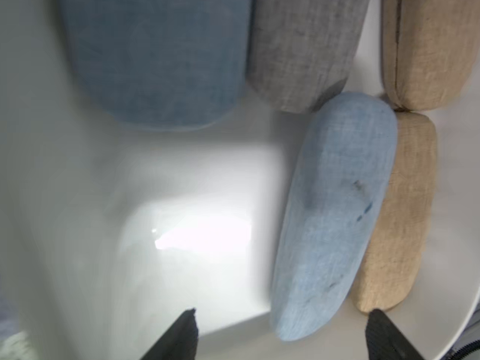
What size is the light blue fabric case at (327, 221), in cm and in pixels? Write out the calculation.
True span ≈ 13.9 cm
Edges: (291, 340), (366, 95)
Span in pixels = √((366 − 291)² + (340 − 95)²) = 256 px
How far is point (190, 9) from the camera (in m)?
0.078
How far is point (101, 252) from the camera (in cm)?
11.9
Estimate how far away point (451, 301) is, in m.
0.182
